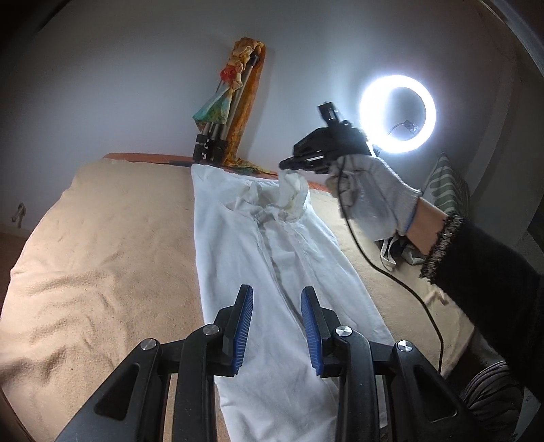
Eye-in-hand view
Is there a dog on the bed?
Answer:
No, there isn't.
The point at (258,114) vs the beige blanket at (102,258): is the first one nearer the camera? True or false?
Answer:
False
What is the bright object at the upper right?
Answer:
It is a glowing white ring light.
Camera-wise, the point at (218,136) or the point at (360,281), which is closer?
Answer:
The point at (360,281)
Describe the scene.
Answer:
A white garment is spread out on a bed with a beige cover, against a plain grey wall. Dark gripper fingers reach in from the bottom, and another dark device with a black cable is held over the bed from the right. A lit lamp and a colourful decorative object are in the background.
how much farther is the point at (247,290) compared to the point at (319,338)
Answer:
0.034m
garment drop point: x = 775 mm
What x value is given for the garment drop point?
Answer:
The drop point's x value is 775 mm.
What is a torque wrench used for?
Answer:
It tightens bolts or nuts to a set torque.
